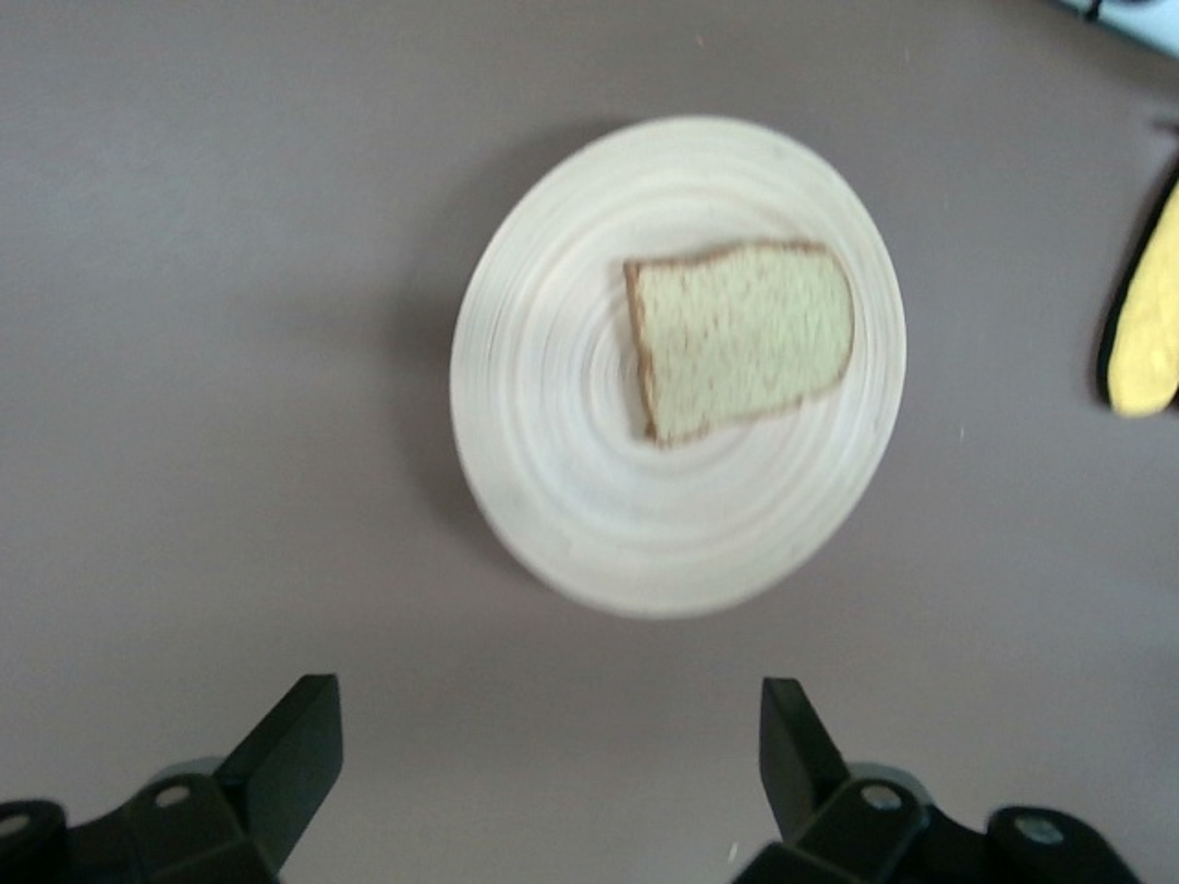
The bread at (743, 330) is approximately 14.3 centimeters in width.
The Euclidean distance from the plate at (640, 529) to the bread at (743, 330) measures 14.6 centimeters.
